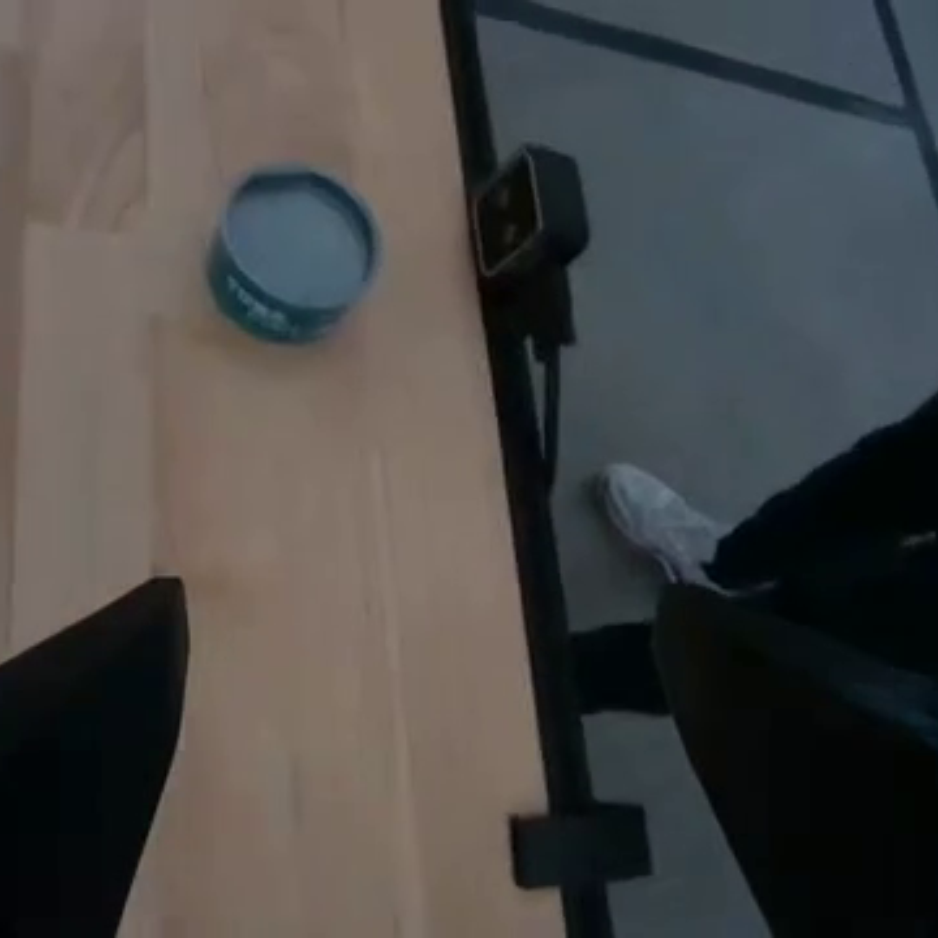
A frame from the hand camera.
Does a 10 centimetres opening suffice to grasp the short teal can across its width?
Answer: yes
At what distance from the camera does the short teal can appear?
Answer: 33 centimetres
